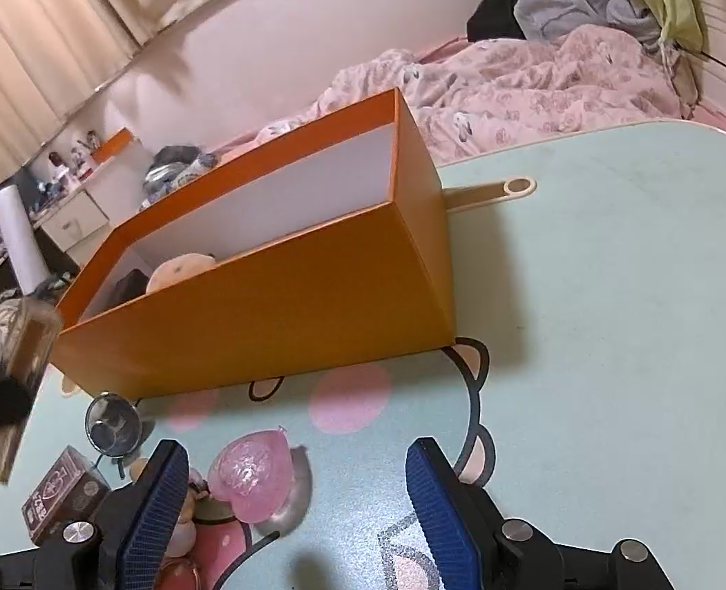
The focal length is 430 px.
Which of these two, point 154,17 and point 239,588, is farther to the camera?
point 154,17

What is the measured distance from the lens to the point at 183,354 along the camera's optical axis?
0.605 feet

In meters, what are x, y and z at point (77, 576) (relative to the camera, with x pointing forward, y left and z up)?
(0.053, 0.052, -0.053)

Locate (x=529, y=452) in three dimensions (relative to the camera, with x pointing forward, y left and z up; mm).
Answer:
(117, -52, -46)

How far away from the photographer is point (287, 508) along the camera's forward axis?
13.7cm

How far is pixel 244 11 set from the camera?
1195mm

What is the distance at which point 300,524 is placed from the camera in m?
0.130

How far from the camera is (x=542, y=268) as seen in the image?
171 millimetres

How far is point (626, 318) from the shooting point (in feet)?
0.438

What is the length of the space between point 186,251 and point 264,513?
0.747 ft

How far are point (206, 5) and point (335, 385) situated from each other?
1.553 metres

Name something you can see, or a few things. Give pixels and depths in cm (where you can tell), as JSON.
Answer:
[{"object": "small round mirror", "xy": [110, 423]}, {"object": "clear tube", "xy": [25, 345]}, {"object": "plush toy", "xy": [179, 267]}, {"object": "translucent pink heart-shaped case", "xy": [252, 474], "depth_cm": 13.8}, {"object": "orange box", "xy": [269, 309], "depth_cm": 15.7}, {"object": "dark card pack", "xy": [59, 492], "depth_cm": 16.3}]

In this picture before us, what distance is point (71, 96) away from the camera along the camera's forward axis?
134.4cm

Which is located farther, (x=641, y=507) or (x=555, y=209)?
(x=555, y=209)

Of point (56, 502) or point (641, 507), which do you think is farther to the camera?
point (56, 502)

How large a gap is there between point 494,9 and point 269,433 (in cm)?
130.7

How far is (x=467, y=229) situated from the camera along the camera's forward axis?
0.702 feet

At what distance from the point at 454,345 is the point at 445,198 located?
11.2cm
